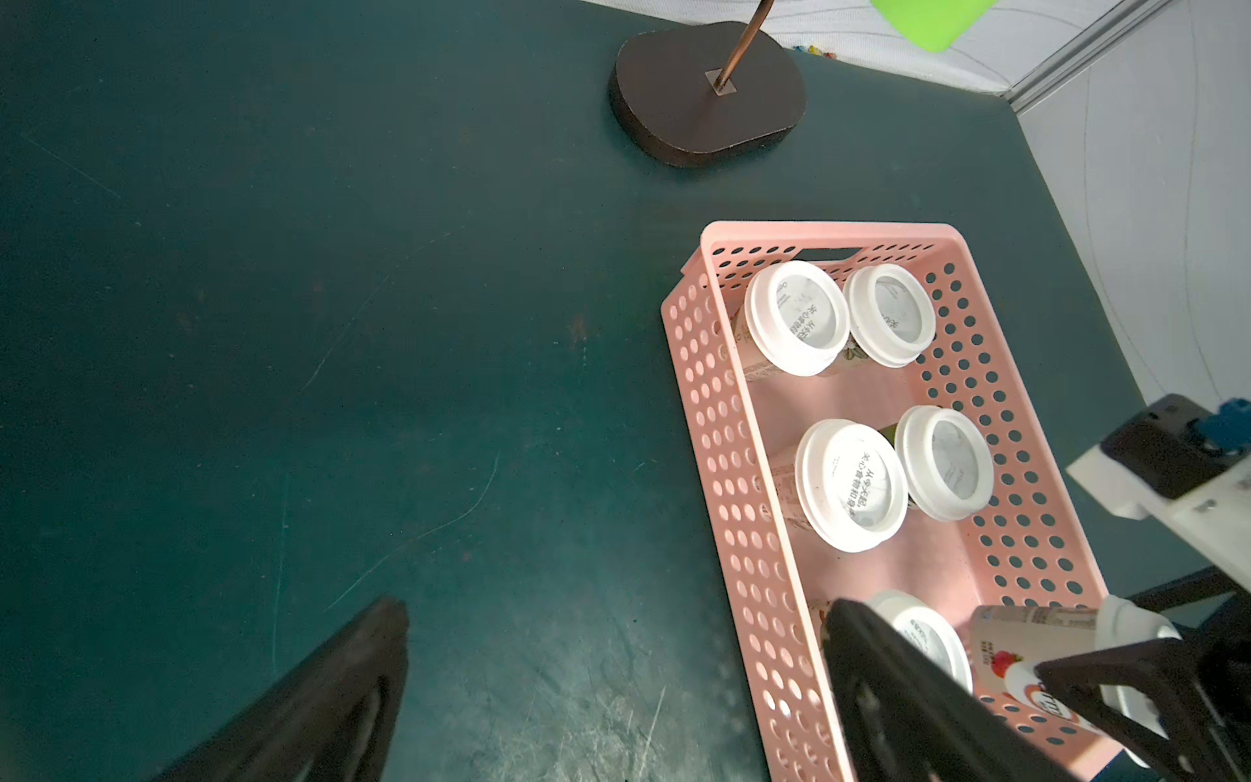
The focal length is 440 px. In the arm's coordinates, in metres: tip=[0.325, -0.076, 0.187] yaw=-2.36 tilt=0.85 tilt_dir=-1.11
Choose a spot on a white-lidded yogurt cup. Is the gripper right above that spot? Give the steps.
White-lidded yogurt cup: at (840, 481)
Going straight down, the gripper lands at: (515, 571)
Gap right in the picture ≈ 0.180 m
Gap up in the picture ≈ 0.047 m
Picture right, in the arm's axes = (cos(yaw), sin(yaw)) = (cos(-2.36), sin(-2.36)) = (-0.710, -0.704)
Picture up, in the arm's axes = (-sin(yaw), cos(yaw)) = (0.704, -0.710)
Move = gap right · picture right + gap up · picture up = 0.180 · (-0.710, -0.704) + 0.047 · (0.704, -0.710) = (-0.095, -0.160) m
New position = tip + move = (0.325, -0.076) + (-0.095, -0.160) = (0.230, -0.236) m
Distance to move = √((-0.095)² + (-0.160)²) = 0.186 m
Lined up (within 0.02 m)? 0.186 ≥ 0.02, so no
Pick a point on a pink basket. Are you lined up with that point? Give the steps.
Pink basket: at (1014, 555)
Going straight down, the gripper lands at: (515, 571)
Gap right in the picture ≈ 0.375 m
Gap up in the picture ≈ 0.004 m
Picture right, in the arm's axes = (cos(yaw), sin(yaw)) = (cos(-2.36), sin(-2.36)) = (-0.710, -0.704)
Picture up, in the arm's axes = (-sin(yaw), cos(yaw)) = (0.704, -0.710)
Move = gap right · picture right + gap up · picture up = 0.375 · (-0.710, -0.704) + 0.004 · (0.704, -0.710) = (-0.263, -0.267) m
New position = tip + move = (0.325, -0.076) + (-0.263, -0.267) = (0.062, -0.343) m
Distance to move = √((-0.263)² + (-0.267)²) = 0.375 m
Lined up (within 0.02 m)? 0.375 ≥ 0.02, so no
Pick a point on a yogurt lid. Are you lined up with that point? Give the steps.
Yogurt lid: at (940, 444)
Going straight down, the gripper lands at: (515, 571)
Gap right in the picture ≈ 0.264 m
Gap up in the picture ≈ 0.072 m
Picture right, in the arm's axes = (cos(yaw), sin(yaw)) = (cos(-2.36), sin(-2.36)) = (-0.710, -0.704)
Picture up, in the arm's axes = (-sin(yaw), cos(yaw)) = (0.704, -0.710)
Move = gap right · picture right + gap up · picture up = 0.264 · (-0.710, -0.704) + 0.072 · (0.704, -0.710) = (-0.137, -0.237) m
New position = tip + move = (0.325, -0.076) + (-0.137, -0.237) = (0.188, -0.313) m
Distance to move = √((-0.137)² + (-0.237)²) = 0.274 m
Lined up (within 0.02 m)? 0.274 ≥ 0.02, so no
